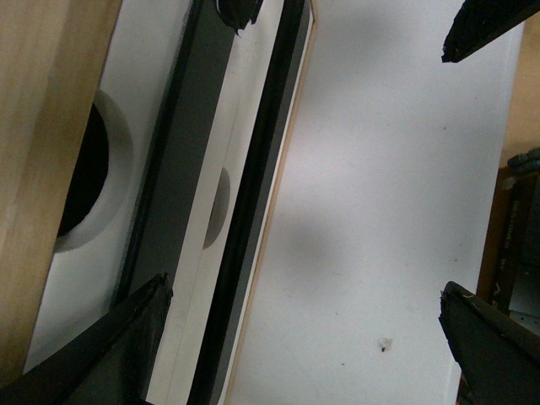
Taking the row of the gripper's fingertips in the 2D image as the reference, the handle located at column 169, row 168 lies above it.
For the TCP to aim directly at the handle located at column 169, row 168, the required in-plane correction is 3.9 cm to the left and 2.9 cm up.
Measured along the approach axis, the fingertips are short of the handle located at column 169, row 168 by 1.6 cm.
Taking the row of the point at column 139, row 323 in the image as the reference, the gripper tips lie above it.
